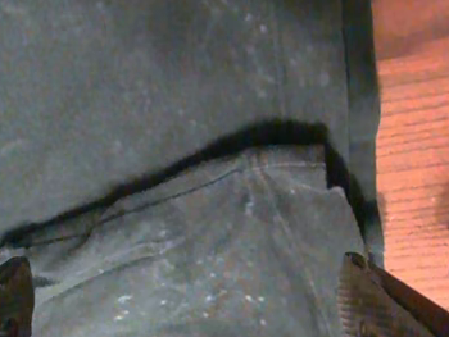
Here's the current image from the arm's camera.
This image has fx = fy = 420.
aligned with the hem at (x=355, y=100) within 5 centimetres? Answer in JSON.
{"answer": false}

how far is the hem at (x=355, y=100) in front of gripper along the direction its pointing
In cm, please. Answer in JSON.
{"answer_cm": 6.6}

